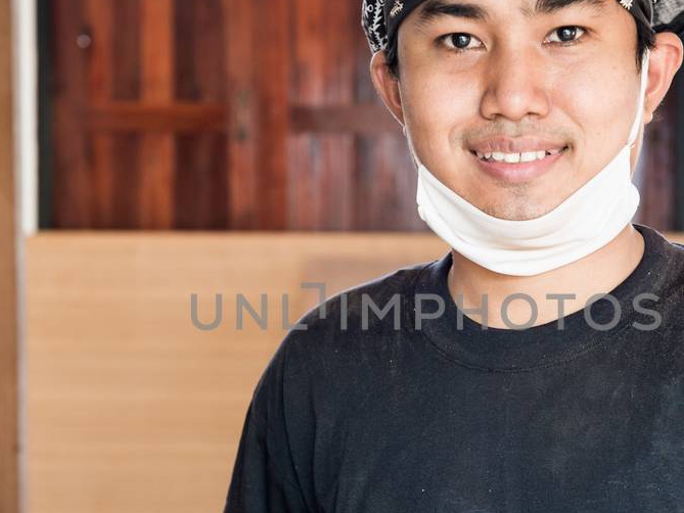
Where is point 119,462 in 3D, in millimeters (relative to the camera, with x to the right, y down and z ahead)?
(-717, 667, 3878)

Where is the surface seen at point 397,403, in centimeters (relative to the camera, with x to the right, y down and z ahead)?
(5, 14, 115)

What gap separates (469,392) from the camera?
44.0 inches

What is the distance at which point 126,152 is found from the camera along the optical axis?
420 centimetres

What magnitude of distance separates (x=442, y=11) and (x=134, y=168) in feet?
10.4

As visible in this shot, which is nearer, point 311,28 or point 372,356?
point 372,356

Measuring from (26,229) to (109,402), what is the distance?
0.75 meters

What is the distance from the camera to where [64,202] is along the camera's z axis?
4231mm

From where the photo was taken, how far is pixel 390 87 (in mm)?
1294

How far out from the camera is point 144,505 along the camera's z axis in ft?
12.6

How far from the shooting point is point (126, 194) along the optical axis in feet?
13.8

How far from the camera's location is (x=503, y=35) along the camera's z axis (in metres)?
1.13

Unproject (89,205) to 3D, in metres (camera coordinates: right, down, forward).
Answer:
(-0.87, -0.17, 4.22)

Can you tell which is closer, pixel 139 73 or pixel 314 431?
pixel 314 431

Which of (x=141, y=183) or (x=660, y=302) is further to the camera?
(x=141, y=183)

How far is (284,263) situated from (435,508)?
2.85m

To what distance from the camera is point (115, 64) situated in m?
4.20

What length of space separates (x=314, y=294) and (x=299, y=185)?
1.77 feet

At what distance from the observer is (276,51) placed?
13.5 ft

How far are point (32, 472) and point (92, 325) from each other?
0.51 m

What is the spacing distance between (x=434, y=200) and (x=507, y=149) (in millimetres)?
101
